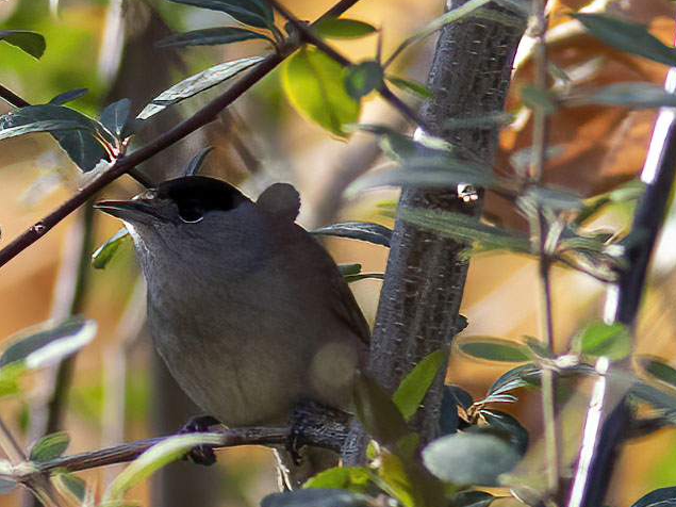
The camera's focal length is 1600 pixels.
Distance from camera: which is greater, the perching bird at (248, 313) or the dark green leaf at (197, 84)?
The perching bird is more distant.
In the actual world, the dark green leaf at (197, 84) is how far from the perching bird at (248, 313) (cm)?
I get 13.7 cm.
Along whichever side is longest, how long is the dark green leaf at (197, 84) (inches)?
Best guess, 1.0 in.
